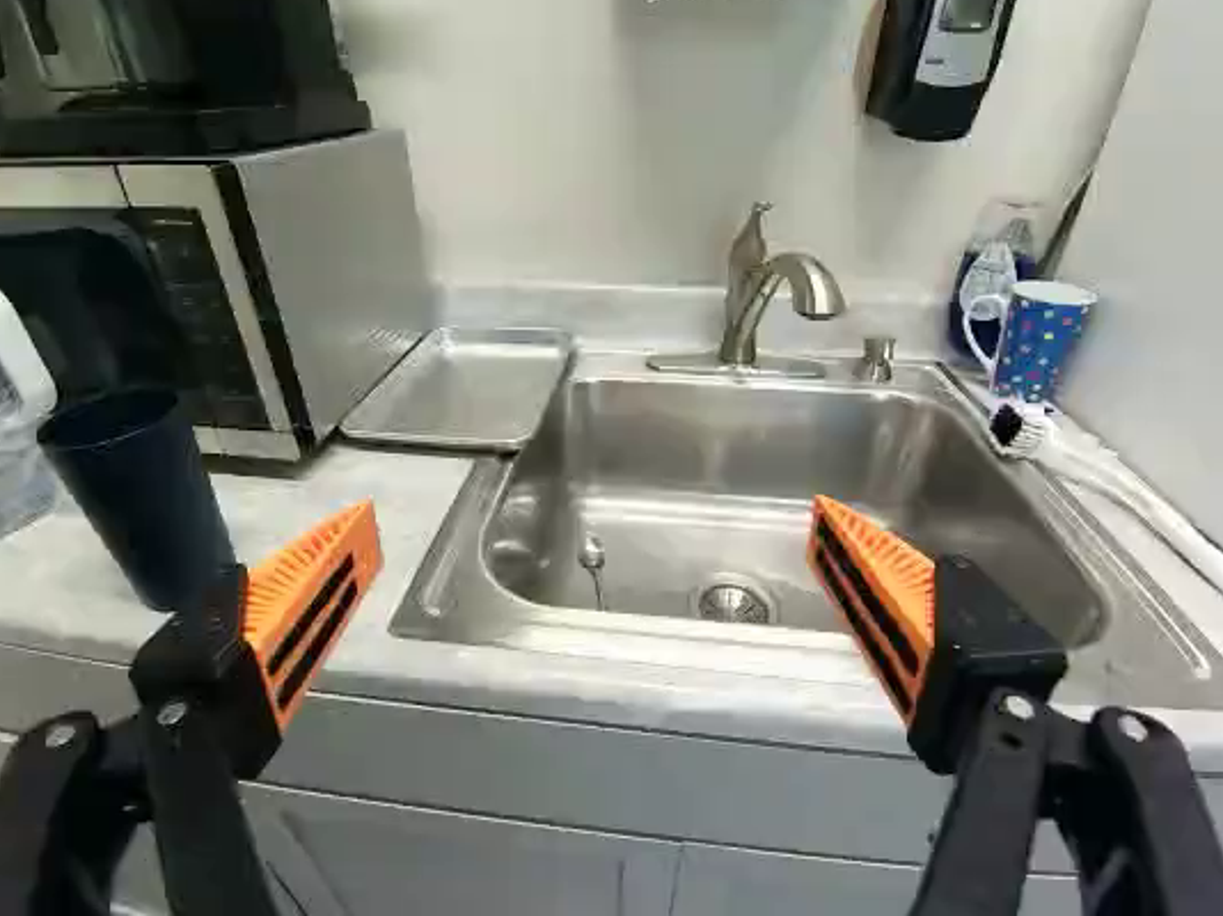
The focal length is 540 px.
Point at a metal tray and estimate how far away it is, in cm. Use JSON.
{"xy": [472, 388], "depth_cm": 68.1}
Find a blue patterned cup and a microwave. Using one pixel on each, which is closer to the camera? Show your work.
Blue patterned cup: pixel (1043, 319), depth ≈ 59.8 cm
Microwave: pixel (255, 285), depth ≈ 44.8 cm
Compare the depths: 44.8 < 59.8
Closer to the camera: microwave
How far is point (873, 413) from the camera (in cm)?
68.5
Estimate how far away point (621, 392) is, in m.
0.718
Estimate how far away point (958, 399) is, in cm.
65.9
